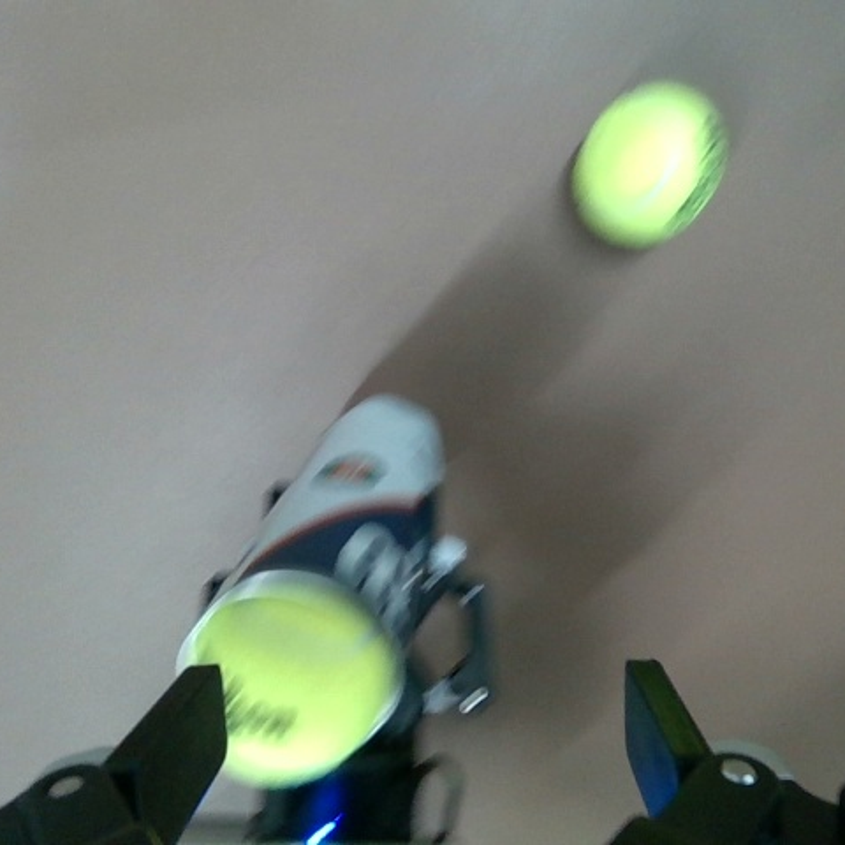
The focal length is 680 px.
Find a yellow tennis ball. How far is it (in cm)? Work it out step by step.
Location: (648, 166)
Edges: (593, 127), (706, 202)
Apparent size = sqrt((706 - 593)^2 + (202 - 127)^2) = 136 px
Actual size ≈ 6.5 cm
Distance = focal length * actual size / apparent size = 680 * 6.5 / 136 = 32.5 cm
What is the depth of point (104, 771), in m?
0.11
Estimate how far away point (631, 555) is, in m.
0.46
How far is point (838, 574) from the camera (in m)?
0.46
